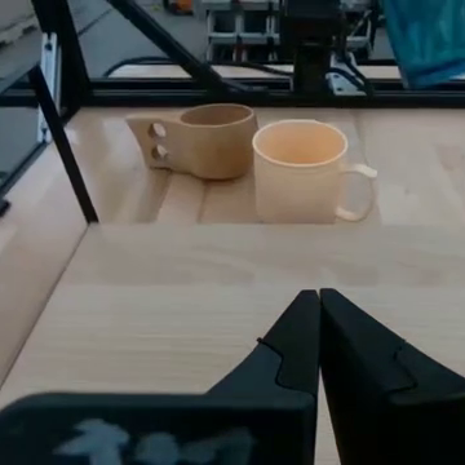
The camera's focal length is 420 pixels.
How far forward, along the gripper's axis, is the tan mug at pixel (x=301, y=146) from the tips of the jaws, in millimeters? ~313 mm
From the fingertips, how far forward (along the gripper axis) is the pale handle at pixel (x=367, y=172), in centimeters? ~26.1 cm
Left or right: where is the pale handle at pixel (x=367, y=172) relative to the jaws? right
